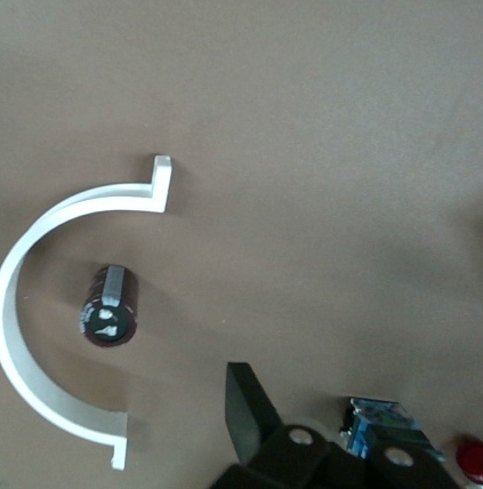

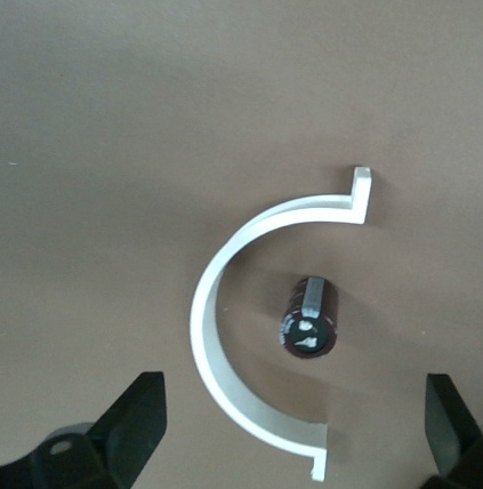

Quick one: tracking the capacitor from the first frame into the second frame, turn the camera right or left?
right

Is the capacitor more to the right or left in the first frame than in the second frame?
left

